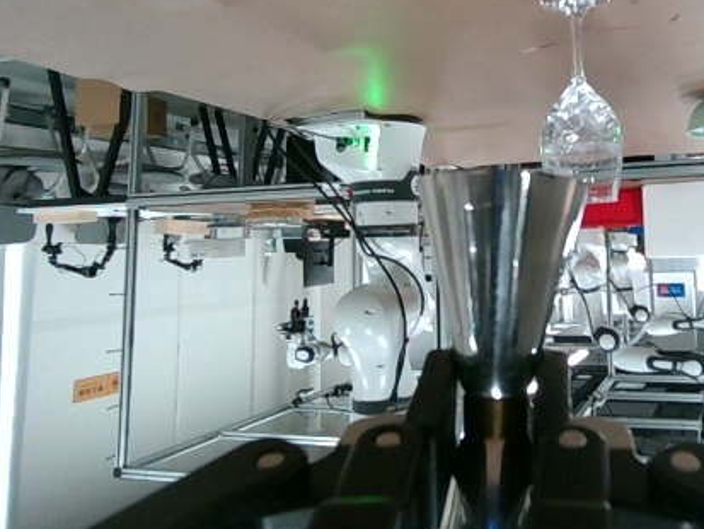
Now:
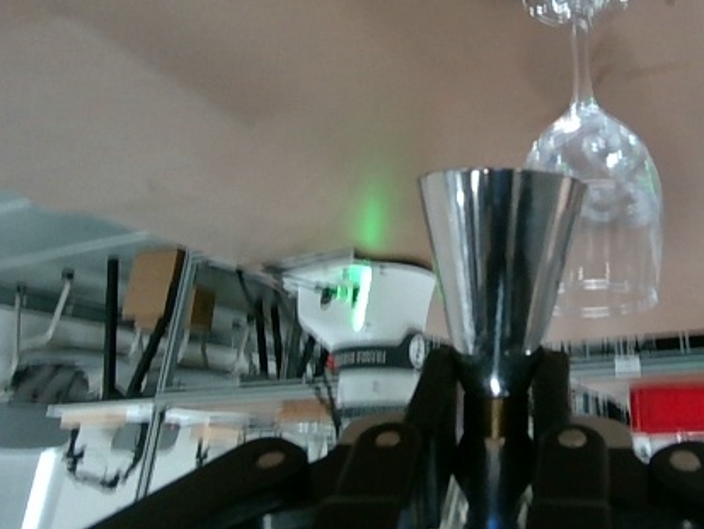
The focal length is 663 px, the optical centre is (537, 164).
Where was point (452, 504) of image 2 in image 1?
moved
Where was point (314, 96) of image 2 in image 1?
[376, 36]
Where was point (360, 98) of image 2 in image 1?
[409, 37]
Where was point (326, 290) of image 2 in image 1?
[341, 139]
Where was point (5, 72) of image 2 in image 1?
[155, 23]
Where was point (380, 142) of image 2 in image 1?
[414, 58]
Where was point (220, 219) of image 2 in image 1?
[268, 94]
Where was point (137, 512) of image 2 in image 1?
on the gripper
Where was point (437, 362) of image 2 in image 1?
on the gripper
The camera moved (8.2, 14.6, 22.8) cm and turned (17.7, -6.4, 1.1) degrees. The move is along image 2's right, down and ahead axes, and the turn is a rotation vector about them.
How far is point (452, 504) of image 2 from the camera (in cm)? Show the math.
In image 1: it moved, so can't triangulate
Depth ≈ 14.1 cm
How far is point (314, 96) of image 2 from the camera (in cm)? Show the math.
In image 1: (376, 36)
Lens distortion: small
Corrected for the turn = (376, 36) rotated by (-17.7, 6.4, -1.1) degrees = (454, 246)
Shift in y = 246 - 96 = 150 px
Pixels from centre = 246 - 164 = 82 px
Depth = (focal length · move down - pixels from centre · move ahead) / shift = (663 · 14.6 - 82 · 22.8) / 150 = (9679.8 - 1869.6) / 150 = 7810.2 / 150 = 52.1 cm
